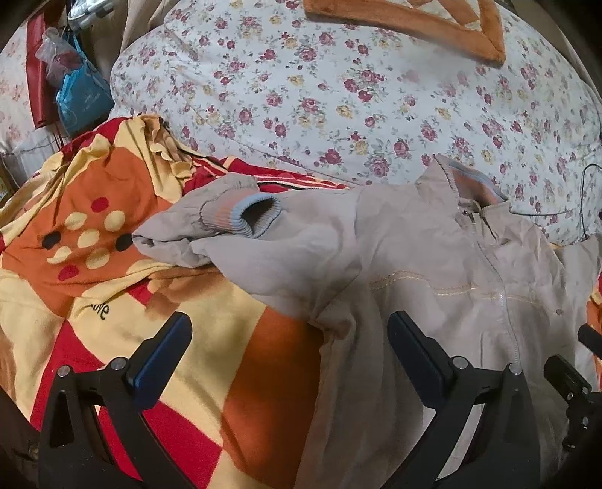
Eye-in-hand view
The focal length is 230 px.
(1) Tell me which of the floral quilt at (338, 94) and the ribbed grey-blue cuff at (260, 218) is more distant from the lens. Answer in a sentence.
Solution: Measured from the camera, the farther of the floral quilt at (338, 94) and the ribbed grey-blue cuff at (260, 218) is the floral quilt.
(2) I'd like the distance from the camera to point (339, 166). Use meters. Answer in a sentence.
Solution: From the viewpoint of this photo, point (339, 166) is 0.336 m away.
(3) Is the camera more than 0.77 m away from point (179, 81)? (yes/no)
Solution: No.
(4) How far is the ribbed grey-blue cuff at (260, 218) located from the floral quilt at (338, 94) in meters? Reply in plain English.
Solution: Straight-line distance, the ribbed grey-blue cuff at (260, 218) to the floral quilt at (338, 94): 0.258 m.
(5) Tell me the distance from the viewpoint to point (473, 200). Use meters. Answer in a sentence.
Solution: The distance from the camera to point (473, 200) is 0.272 m.
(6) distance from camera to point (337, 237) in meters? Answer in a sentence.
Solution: The range from the camera to point (337, 237) is 0.170 m.
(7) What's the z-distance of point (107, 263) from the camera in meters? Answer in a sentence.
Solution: The distance from the camera to point (107, 263) is 0.227 m.
